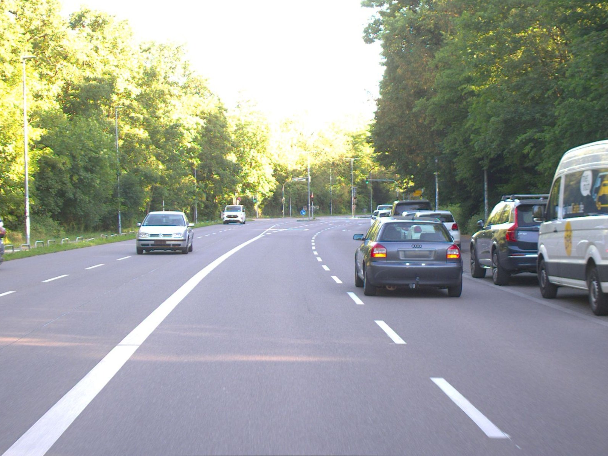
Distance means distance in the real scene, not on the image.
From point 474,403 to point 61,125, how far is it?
213 ft

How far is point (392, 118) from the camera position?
68.7 m

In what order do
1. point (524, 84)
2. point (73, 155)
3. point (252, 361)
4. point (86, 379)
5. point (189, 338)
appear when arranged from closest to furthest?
point (86, 379) → point (252, 361) → point (189, 338) → point (524, 84) → point (73, 155)

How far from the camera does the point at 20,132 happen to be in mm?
59467

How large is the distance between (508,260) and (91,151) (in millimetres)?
49941

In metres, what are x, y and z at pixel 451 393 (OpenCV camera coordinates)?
(1.22, 1.36, 10.83)

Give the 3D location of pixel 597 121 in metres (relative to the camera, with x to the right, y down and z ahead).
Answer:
(8.54, -3.09, 38.06)

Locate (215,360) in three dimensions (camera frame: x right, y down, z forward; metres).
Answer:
(-0.87, 1.31, 12.86)

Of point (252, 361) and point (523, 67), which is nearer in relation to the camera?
point (252, 361)

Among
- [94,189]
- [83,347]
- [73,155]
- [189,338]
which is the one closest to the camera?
[83,347]

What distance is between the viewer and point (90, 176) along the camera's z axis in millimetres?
74756

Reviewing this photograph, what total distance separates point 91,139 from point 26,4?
381 inches

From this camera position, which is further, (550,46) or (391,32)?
(391,32)

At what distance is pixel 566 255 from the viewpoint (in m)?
21.7

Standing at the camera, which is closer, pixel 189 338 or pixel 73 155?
pixel 189 338

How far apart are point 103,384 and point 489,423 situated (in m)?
3.50

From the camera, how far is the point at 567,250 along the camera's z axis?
2159 centimetres

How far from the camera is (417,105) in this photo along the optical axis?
222 ft

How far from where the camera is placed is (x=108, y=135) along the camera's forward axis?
249 feet

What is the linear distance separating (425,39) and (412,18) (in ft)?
8.43

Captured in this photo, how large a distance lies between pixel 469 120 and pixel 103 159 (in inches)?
1070

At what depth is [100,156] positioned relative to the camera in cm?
7451

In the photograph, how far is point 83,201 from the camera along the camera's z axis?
7720 centimetres
